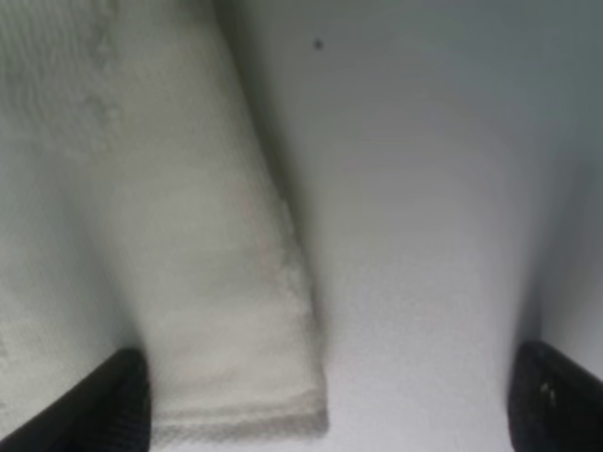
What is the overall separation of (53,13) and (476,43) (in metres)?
0.072

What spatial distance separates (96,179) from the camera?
0.354ft

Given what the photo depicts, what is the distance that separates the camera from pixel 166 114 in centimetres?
10.3

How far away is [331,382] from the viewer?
117mm

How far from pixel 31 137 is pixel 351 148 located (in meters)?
0.059

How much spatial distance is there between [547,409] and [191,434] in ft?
0.231

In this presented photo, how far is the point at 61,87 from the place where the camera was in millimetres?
103

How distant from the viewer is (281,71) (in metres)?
0.101

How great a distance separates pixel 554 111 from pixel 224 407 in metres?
0.085

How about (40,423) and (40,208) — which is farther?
(40,208)

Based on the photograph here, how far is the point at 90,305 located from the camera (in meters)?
0.116

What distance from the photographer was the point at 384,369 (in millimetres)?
115

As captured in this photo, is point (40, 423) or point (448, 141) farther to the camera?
point (448, 141)

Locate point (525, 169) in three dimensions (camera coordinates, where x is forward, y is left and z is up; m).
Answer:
(0.102, -0.040, 0.010)

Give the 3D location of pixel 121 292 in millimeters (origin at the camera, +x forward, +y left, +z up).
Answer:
(114, 36, -14)

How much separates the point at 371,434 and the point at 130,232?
64mm

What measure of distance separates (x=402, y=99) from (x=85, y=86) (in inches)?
2.21

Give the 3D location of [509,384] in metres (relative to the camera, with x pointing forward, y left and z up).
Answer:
(0.113, -0.040, -0.032)

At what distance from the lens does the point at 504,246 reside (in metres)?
0.106

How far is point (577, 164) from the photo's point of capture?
101mm

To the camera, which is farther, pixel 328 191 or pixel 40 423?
pixel 328 191
